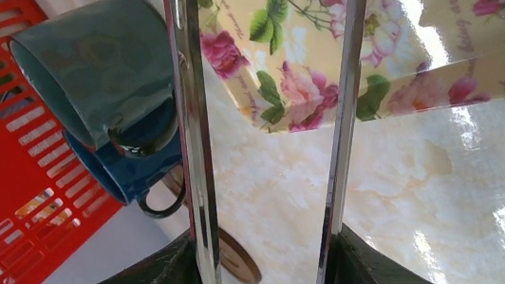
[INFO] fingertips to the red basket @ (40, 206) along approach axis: 6.0 inches.
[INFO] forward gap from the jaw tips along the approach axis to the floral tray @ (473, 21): 1.6 inches.
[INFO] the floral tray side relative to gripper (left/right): Right.
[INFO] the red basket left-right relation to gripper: Left.
